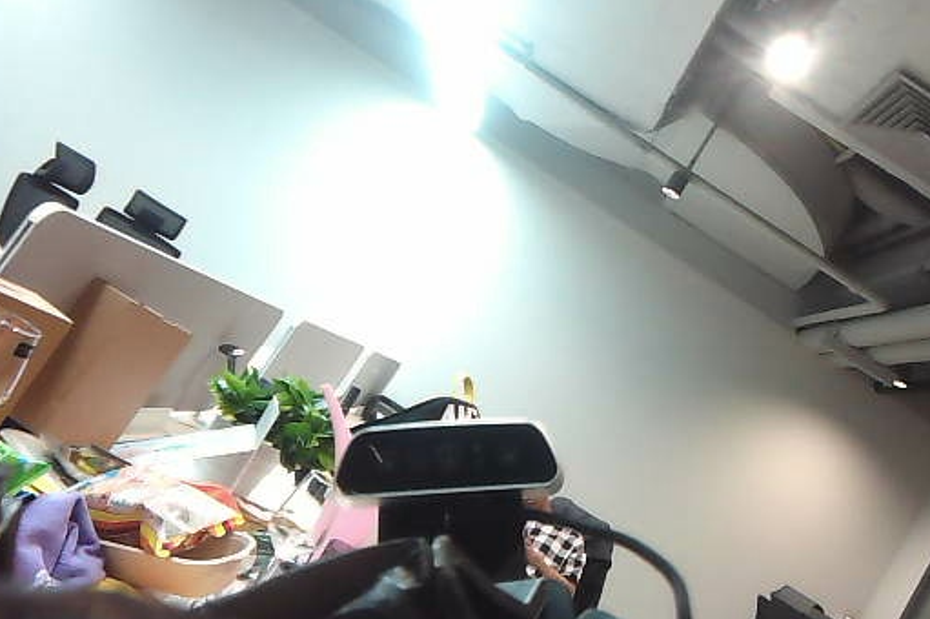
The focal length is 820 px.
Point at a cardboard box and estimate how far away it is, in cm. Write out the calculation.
Location: (117, 350)
Opposite edges: (61, 439), (141, 306)
Span in the image = √((141 - 61)² + (439 - 306)²) = 155 px
Actual span ≈ 22.7 cm
Distance from the camera = focal length × actual span / span in the image = 820 × 22.7 / 155 = 120.1 cm
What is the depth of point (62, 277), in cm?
120.8
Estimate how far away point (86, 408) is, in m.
1.271
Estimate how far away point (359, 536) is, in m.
1.459
